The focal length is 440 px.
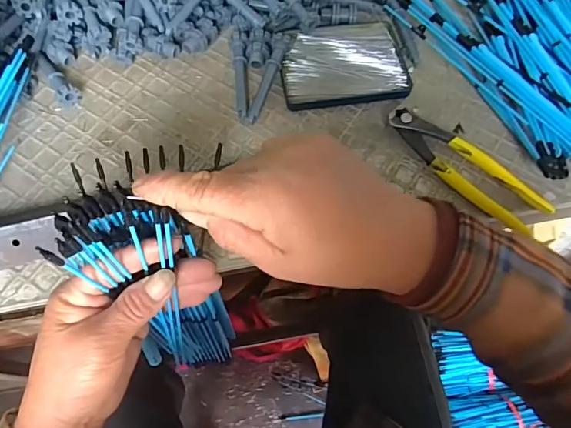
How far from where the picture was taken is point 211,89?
0.439 m

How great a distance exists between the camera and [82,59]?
17.49 inches

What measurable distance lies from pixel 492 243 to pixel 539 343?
5.9cm

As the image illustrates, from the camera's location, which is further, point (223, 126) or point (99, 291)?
point (223, 126)

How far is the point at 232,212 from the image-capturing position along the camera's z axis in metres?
0.198

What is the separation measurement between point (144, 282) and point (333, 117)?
253 millimetres

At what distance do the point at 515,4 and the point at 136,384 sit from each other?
580 mm

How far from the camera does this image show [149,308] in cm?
26.4

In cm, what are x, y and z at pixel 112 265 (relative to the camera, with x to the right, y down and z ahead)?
(-10.3, 3.1, 26.1)

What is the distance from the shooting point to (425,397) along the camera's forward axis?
18.81 inches

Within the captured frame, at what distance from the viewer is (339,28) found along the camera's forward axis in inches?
18.57

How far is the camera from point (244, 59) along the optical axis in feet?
1.451

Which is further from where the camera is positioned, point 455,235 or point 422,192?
point 422,192

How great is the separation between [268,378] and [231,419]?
0.399 feet

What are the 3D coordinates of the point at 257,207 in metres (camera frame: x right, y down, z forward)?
(-0.012, -0.003, 0.193)

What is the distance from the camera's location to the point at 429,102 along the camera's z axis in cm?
44.1

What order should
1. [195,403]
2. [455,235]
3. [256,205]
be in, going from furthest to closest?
[195,403] > [455,235] > [256,205]

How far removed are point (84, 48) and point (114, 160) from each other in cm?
13.5

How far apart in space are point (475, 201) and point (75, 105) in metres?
0.388

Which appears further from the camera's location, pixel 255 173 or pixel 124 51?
pixel 124 51

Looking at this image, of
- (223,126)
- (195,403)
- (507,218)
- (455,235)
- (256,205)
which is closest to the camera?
(256,205)

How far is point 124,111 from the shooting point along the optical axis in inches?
16.72

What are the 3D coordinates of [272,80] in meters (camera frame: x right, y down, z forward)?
(-0.013, -0.132, 0.432)
